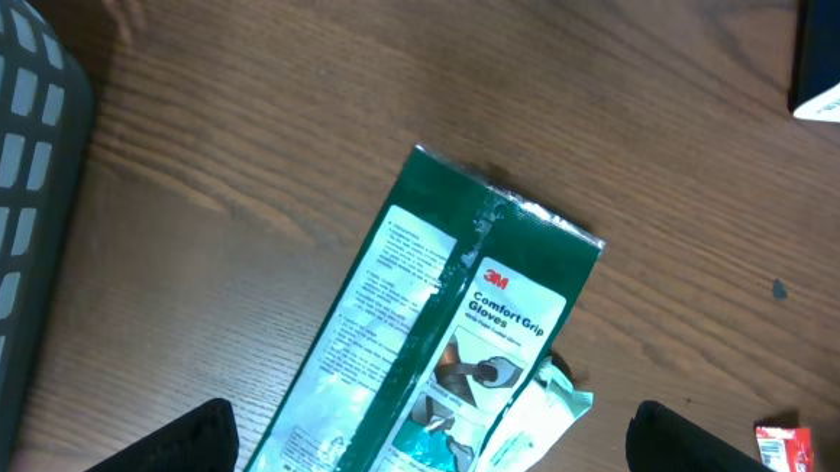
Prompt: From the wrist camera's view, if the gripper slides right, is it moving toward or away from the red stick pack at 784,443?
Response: Toward.

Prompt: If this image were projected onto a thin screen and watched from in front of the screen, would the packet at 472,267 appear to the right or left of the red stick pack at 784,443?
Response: Left.

